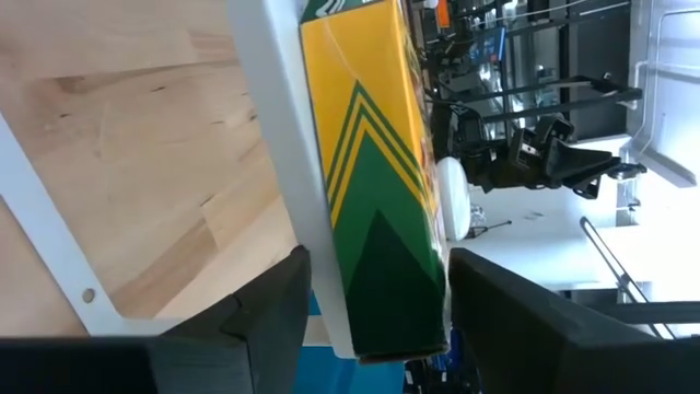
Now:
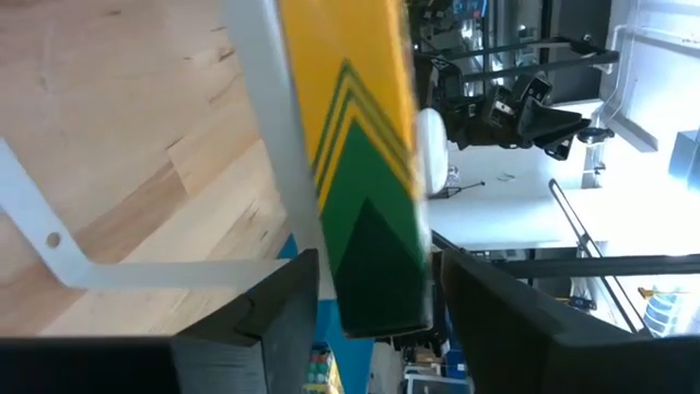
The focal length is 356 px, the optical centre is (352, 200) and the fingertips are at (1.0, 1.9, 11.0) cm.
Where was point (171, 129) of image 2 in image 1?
[204, 187]
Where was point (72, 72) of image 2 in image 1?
[122, 142]
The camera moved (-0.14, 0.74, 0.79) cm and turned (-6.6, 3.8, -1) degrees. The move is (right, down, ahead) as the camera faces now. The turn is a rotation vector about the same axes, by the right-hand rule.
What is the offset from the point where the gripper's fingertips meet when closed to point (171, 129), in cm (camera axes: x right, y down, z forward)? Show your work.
Same point in image 1: (204, 187)
Lens distortion: small
With the camera's turn undone = (204, 187) rotated by (6.6, -3.8, 1) degrees = (174, 142)
Shift in y = 142 - 129 = 13 px
Pixels from centre = 142 - 200 = -58 px
Depth = (focal length * move down - pixels from centre * move ahead) / shift = (356 * 0.74 - (-58) * 0.79) / 13 = (263.44 - (-45.82)) / 13 = 309.26 / 13 = 23.8 cm
Right of the camera = (x - centre x) * depth / focal length = (171 - 352) * 23.8 / 356 = -12.1 cm
Down from the camera = (y - centre y) * depth / focal length = (129 - 200) * 23.8 / 356 = -4.7 cm
From the fingertips = (right, down, depth) - fingertips = (-12.1, -4.7, 23.8) - (1.0, 1.9, 11.0) = (-13.1, -6.6, 12.8) cm
Between the fingers? no
